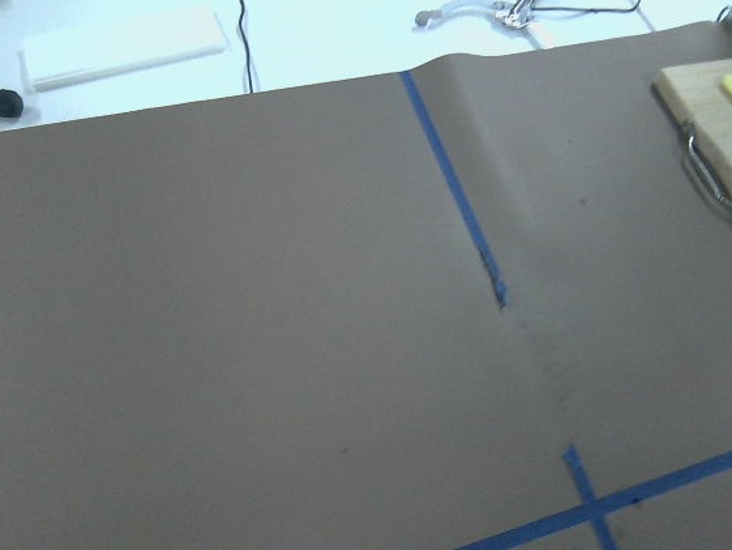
Judging by eye, pixel column 251, row 482 is 37.7 cm from the camera.
Pixel column 65, row 67 is at a depth of 67.0 cm.
Pixel column 140, row 512 has a depth from the camera of 36.5 cm.
